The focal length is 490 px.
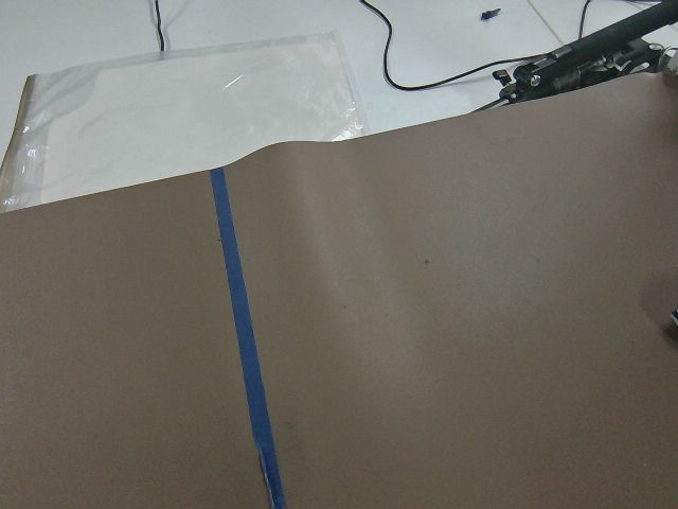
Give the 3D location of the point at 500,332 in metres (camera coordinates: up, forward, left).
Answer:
(-0.044, 0.292, -0.095)

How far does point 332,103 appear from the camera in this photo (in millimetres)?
547

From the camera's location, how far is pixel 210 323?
11.83 inches

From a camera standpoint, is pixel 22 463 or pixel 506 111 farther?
pixel 506 111

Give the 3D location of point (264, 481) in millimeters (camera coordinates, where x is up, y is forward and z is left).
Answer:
(-116, 255, 39)

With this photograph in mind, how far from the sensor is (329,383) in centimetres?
28.0

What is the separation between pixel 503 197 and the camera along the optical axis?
1.122ft

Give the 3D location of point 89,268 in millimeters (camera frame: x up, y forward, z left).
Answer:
(-7, 323, 164)

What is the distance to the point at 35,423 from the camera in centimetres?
27.3

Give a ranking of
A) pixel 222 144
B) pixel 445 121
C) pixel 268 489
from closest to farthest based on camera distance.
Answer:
pixel 268 489 < pixel 445 121 < pixel 222 144

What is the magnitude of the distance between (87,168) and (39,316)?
0.247 metres

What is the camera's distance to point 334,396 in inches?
10.86

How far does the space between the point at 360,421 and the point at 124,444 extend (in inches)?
5.06

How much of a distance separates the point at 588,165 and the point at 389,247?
6.30 inches

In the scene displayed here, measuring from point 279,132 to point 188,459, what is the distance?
0.359 m

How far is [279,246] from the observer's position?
327 mm

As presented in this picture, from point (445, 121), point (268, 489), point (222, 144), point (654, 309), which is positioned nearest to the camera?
point (268, 489)

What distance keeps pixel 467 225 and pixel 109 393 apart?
0.244m

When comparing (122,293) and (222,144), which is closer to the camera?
(122,293)

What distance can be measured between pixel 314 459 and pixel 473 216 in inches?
7.30

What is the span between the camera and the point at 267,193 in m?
0.349

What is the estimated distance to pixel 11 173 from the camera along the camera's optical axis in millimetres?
504
